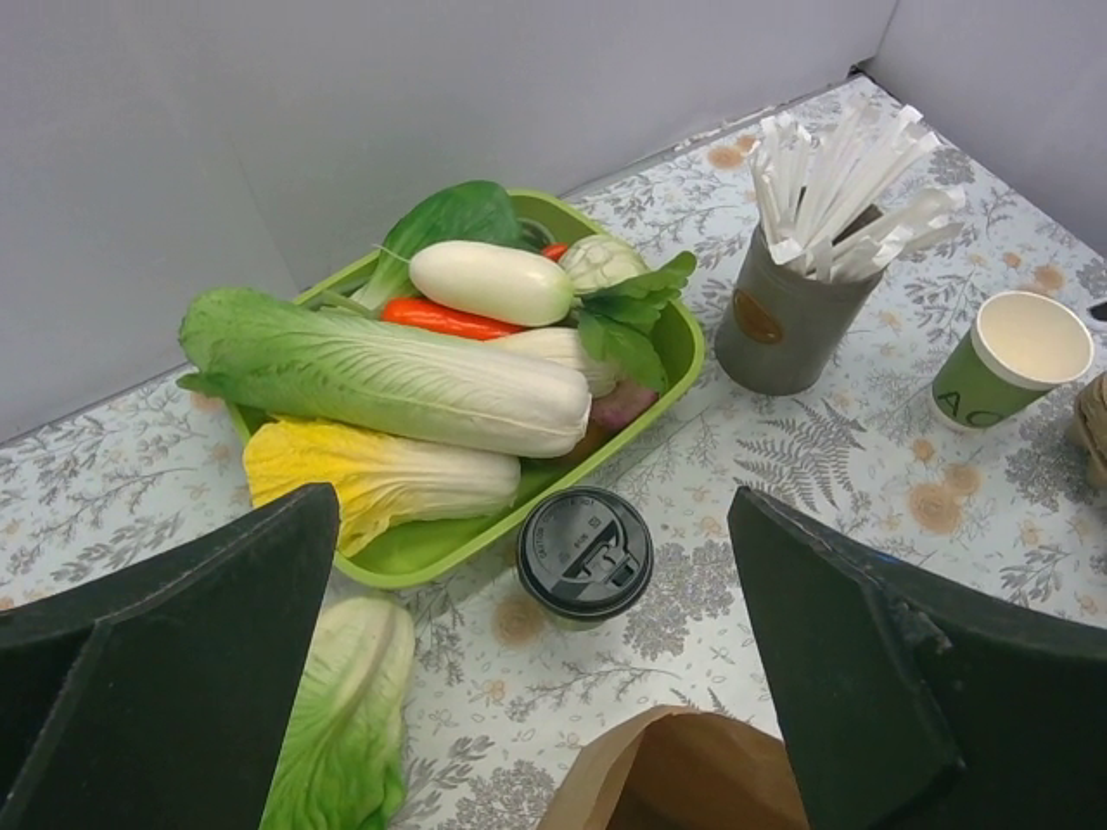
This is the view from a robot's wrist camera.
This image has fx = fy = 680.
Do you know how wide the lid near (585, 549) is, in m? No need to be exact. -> approximately 0.09 m
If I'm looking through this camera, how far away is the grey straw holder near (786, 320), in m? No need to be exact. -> approximately 0.54 m
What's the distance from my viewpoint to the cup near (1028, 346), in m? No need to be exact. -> approximately 0.53 m
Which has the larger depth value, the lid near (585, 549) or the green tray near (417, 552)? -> the green tray
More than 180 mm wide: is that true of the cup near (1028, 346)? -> nope
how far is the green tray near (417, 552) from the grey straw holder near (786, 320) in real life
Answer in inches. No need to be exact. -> approximately 14 in
